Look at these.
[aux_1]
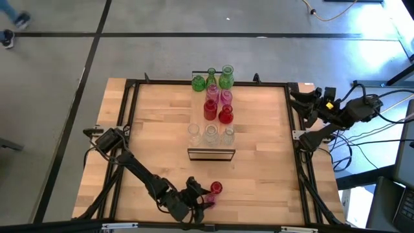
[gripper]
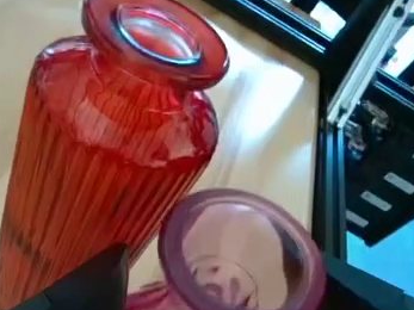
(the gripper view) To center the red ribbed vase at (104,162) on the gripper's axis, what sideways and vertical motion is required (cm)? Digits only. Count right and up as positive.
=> (-2, 3)
